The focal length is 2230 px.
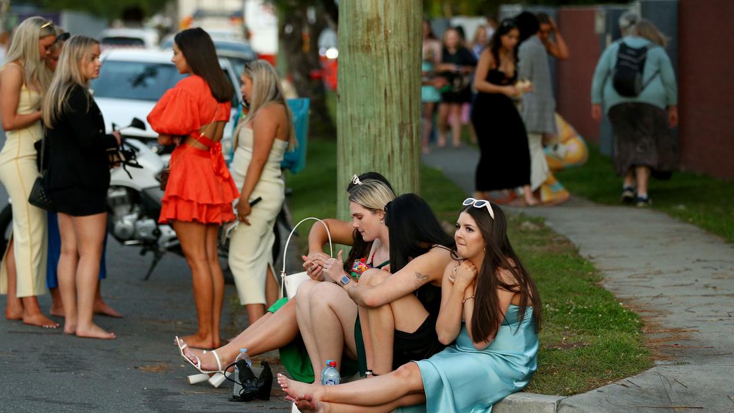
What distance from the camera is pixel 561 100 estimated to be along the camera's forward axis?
134 ft

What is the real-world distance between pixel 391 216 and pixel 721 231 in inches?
310

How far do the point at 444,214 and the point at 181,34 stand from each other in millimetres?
8126

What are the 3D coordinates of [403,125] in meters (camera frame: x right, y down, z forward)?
(0.22, -0.49, 13.68)

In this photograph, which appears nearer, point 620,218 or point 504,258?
point 504,258

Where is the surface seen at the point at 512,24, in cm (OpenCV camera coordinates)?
(138, -172, 2111)

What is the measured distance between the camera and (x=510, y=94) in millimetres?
21280

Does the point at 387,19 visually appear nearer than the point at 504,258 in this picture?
No

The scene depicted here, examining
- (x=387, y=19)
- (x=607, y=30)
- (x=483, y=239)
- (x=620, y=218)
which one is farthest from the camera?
(x=607, y=30)

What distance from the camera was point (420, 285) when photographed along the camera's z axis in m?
10.9

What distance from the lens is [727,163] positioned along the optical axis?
24914 mm

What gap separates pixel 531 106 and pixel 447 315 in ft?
39.4

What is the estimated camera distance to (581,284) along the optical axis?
49.7 ft

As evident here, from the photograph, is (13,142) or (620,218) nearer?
(13,142)

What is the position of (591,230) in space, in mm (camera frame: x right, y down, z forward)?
(1939, 208, 19268)

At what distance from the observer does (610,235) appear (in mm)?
18706

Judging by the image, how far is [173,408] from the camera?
11367mm

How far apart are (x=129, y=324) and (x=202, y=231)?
5.93ft

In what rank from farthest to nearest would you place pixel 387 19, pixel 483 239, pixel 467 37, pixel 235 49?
pixel 467 37
pixel 235 49
pixel 387 19
pixel 483 239

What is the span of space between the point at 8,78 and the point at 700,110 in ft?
46.2

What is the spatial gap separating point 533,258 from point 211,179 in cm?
401

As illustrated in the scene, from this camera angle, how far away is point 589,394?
1061cm

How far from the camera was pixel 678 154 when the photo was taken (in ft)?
95.1
